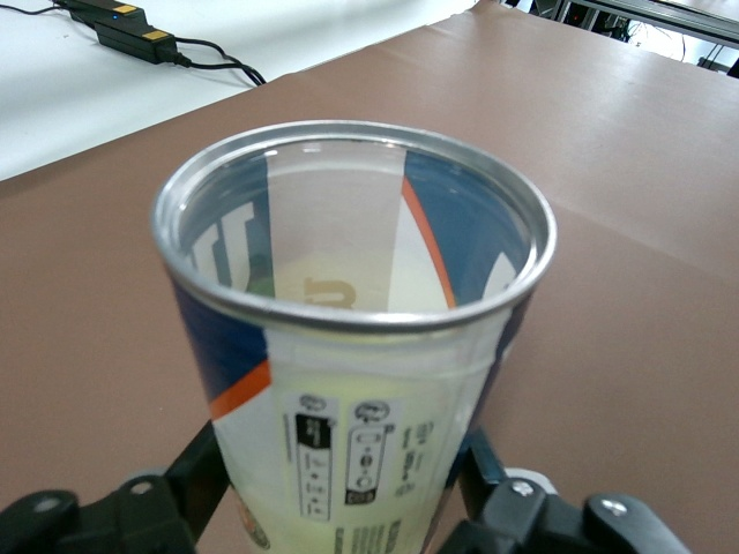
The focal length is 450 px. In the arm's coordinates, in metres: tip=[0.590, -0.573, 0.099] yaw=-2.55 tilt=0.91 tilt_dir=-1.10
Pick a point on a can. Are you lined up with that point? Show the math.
Can: pixel (357, 336)
Spot straight below the gripper: (329, 538)
Error right in the image ≈ -0.005 m (as if seen from straight overhead; perspective puts the point's pixel right of the landing spot)
Error up in the image ≈ -0.025 m (as if seen from straight overhead; perspective puts the point's pixel above the landing spot)
Image right, in the arm's axes = (cos(yaw), sin(yaw)) = (cos(-2.55), sin(-2.55)) = (-0.830, -0.558)
Image up, in the arm's axes = (-sin(yaw), cos(yaw)) = (0.558, -0.830)
Move = error right × image right + error up × image up = -0.005 × (-0.830, -0.558) + (-0.025) × (0.558, -0.830) = (-0.010, 0.024) m
Goal = tip + move = (0.590, -0.573) + (-0.010, 0.024) = (0.580, -0.549) m
Length of the move = √((-0.010)² + 0.024²) = 0.026 m
Lined up (within 0.02 m)? 0.026 ≥ 0.02, so no
